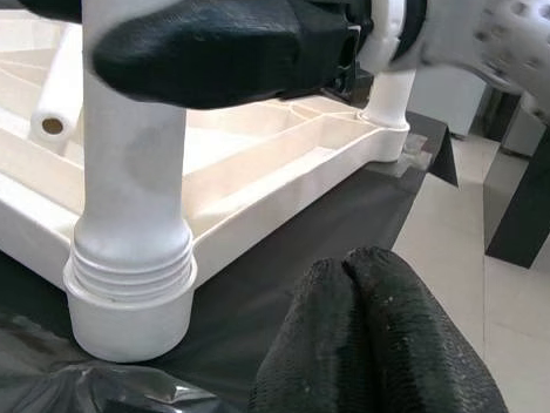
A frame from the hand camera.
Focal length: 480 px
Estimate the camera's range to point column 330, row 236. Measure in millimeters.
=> 311 mm
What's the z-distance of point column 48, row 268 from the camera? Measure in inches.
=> 8.6 in
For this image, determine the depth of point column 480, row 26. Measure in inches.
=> 7.6 in
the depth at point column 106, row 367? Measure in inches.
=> 7.2 in
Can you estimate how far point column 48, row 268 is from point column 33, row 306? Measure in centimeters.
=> 1.8 cm
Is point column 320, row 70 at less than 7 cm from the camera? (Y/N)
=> N
